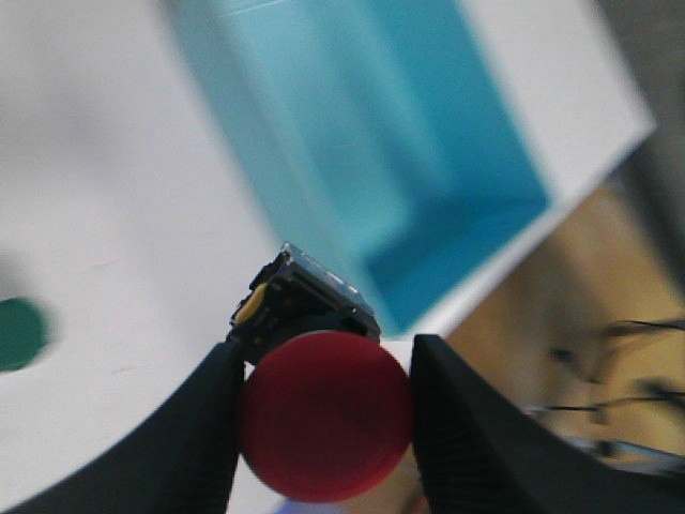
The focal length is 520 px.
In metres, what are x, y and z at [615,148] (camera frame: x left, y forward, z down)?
(-0.384, 0.745, -0.120)

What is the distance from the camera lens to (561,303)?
184.1 cm

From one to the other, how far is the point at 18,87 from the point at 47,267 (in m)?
0.131

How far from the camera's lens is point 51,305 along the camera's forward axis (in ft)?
1.180

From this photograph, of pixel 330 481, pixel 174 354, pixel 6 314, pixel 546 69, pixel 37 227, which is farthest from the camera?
pixel 546 69

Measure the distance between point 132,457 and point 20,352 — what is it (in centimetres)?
25.6

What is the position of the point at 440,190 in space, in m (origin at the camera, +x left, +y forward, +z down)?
(-0.102, 0.552, -0.045)

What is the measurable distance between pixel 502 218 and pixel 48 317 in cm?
41.0

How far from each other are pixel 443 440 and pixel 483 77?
18.58 inches

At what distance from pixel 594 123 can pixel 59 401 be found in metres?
0.705

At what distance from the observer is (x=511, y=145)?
514 mm

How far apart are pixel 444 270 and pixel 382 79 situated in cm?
20.5

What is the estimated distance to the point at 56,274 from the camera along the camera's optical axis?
36.5cm

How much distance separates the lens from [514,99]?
0.645 m

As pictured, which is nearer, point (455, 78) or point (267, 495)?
point (267, 495)

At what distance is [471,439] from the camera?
81 millimetres

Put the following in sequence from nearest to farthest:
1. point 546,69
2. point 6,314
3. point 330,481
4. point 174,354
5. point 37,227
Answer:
point 330,481, point 6,314, point 37,227, point 174,354, point 546,69

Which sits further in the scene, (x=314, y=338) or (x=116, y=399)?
(x=116, y=399)

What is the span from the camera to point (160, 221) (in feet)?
1.337

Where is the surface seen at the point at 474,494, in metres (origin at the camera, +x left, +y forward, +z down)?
(-0.019, 0.078, 0.039)

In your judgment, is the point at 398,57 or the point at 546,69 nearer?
the point at 398,57

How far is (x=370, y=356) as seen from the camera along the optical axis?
104 mm

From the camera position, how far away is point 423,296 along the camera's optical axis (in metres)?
0.443
